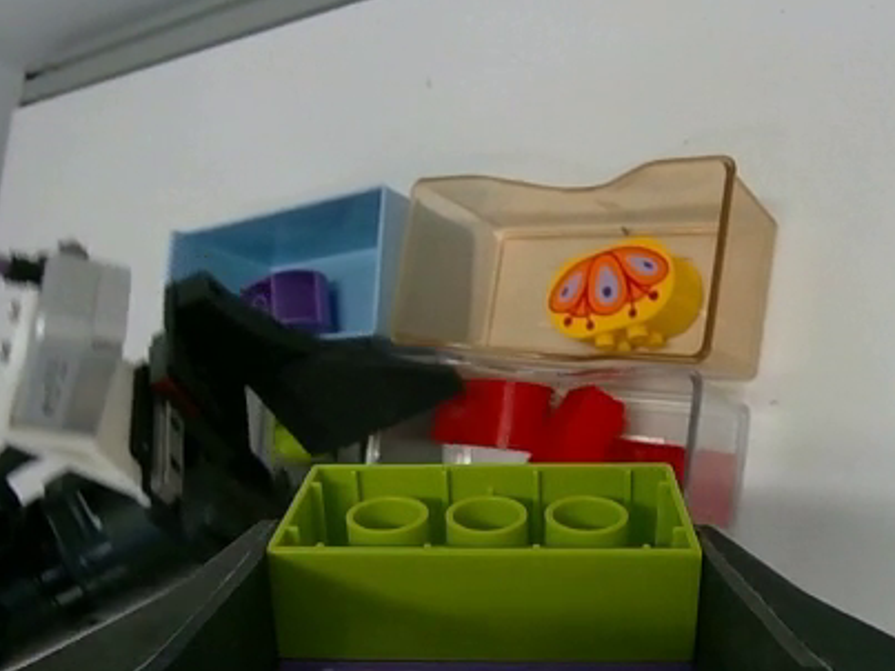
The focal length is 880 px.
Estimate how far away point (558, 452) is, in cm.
38.7
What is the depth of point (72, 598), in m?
0.30
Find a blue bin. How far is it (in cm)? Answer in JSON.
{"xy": [278, 234], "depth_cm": 49.8}
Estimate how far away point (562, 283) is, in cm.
39.8
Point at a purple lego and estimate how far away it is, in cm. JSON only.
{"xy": [294, 294], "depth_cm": 49.7}
